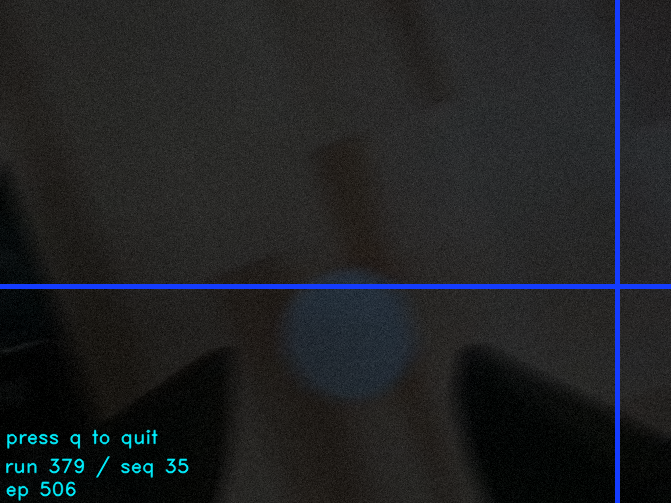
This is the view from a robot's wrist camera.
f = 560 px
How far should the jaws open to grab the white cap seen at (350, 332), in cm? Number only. 2.6
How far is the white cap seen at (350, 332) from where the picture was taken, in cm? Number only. 11.3
